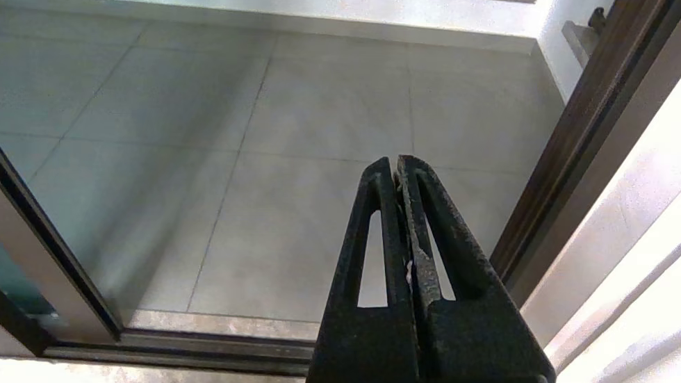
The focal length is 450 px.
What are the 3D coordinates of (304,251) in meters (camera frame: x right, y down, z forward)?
(-0.105, 0.170, 1.291)

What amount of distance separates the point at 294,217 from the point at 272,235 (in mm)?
88

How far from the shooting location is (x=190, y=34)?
1.944 meters

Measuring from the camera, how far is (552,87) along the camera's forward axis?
1.801m

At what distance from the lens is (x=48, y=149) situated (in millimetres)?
1512

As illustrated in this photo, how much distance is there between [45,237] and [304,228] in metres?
0.663

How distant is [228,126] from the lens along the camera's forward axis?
1603 mm

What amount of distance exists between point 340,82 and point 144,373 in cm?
120.5

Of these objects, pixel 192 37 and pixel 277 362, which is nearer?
pixel 277 362

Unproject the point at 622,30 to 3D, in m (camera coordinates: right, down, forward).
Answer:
(0.296, -0.169, 0.451)

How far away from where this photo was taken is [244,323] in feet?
3.806

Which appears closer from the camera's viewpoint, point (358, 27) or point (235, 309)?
point (235, 309)

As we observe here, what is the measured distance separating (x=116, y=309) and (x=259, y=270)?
372mm

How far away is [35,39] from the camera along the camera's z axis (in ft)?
6.174

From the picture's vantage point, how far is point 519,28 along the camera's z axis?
201.8 centimetres

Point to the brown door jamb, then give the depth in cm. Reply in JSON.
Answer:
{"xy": [581, 140], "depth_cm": 54.3}

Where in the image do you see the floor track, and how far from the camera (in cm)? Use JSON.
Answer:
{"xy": [192, 349], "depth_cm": 110.3}

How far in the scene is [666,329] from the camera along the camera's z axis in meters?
0.470

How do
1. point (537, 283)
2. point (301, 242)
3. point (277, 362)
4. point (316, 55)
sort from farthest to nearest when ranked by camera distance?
point (316, 55) → point (301, 242) → point (277, 362) → point (537, 283)
